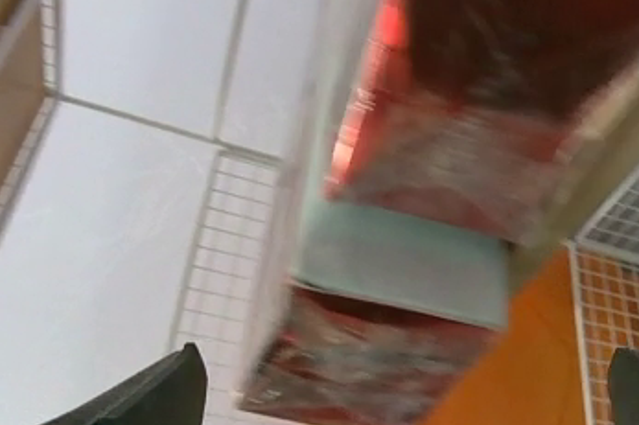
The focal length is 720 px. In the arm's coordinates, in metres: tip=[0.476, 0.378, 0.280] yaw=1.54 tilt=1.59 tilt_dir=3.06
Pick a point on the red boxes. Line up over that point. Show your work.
Red boxes: at (522, 65)
Going straight down, the gripper lands at: (407, 366)
Gap right in the image ~ 0.071 m
Gap up in the image ~ -0.002 m
Image right, in the arm's axes = (cos(yaw), sin(yaw)) = (cos(1.54), sin(1.54)) = (0.031, 1.000)
Image up, in the arm's axes = (-sin(yaw), cos(yaw)) = (-1.000, 0.031)
Move = gap right * image right + gap up * image up = 0.071 * (0.031, 1.000) + (-0.002) * (-1.000, 0.031) = (0.004, 0.071) m
Goal = tip + move = (0.476, 0.378) + (0.004, 0.071) = (0.480, 0.449) m
Length of the move = sqrt(0.004**2 + 0.071**2) = 0.071 m
Already lined up (within 0.02 m)? 0.071 >= 0.02, so no
